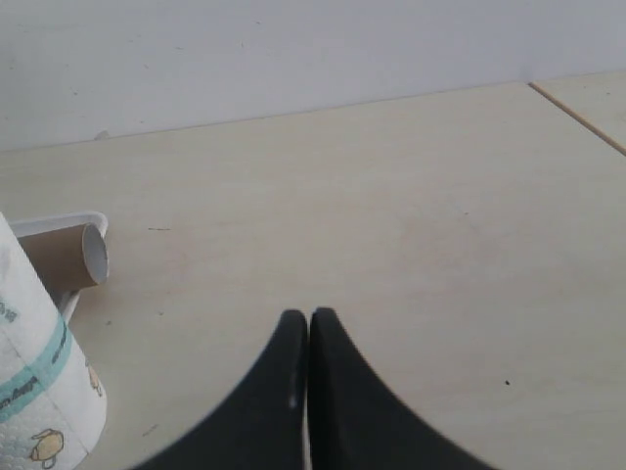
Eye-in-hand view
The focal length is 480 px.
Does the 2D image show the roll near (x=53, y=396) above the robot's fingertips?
no
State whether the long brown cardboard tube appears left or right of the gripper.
left
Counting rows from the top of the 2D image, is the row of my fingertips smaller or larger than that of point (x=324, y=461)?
smaller
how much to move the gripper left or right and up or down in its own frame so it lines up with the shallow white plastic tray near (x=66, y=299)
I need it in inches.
7.7 inches left, 5.1 inches down
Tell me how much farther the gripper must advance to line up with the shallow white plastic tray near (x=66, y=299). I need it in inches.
9.7 inches
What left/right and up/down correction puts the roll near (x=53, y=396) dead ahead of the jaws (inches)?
5.4 inches left, 4.4 inches down
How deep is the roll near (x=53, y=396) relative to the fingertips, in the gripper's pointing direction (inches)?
4.4 inches
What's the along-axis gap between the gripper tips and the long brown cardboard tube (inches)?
9.1 inches
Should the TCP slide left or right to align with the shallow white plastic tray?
left
